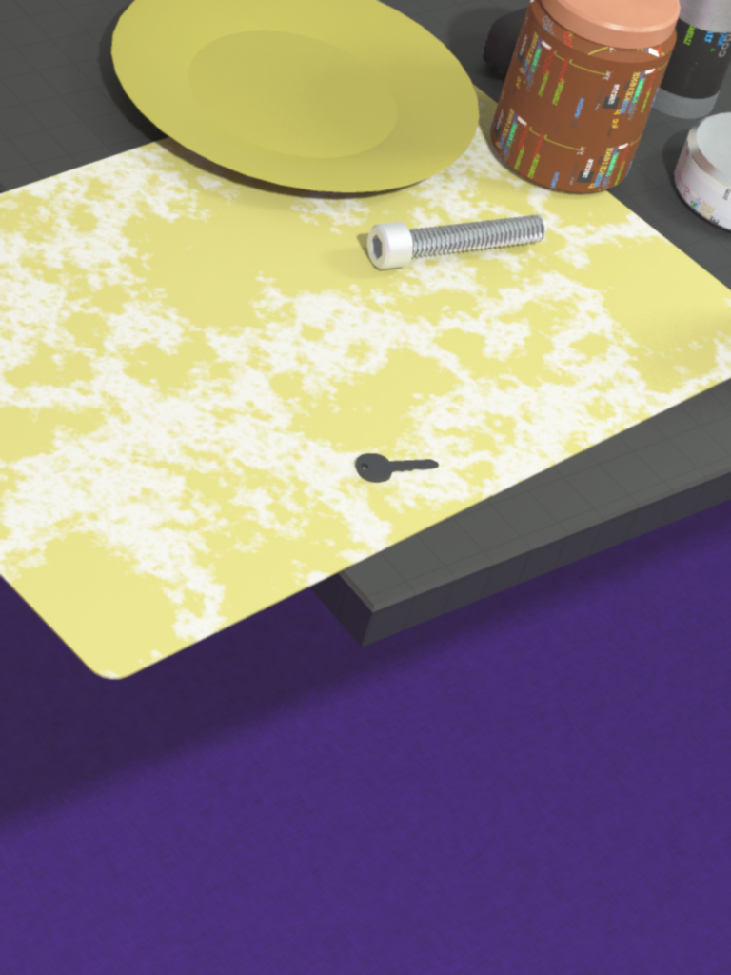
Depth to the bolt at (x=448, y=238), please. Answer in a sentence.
I'd say 1.43 metres.

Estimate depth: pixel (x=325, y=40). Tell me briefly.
Roughly 1.57 metres.

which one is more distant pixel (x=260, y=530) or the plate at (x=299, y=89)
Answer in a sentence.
The more distant is the plate at (x=299, y=89).

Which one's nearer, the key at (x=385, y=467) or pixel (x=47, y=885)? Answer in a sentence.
The key at (x=385, y=467) is in front.

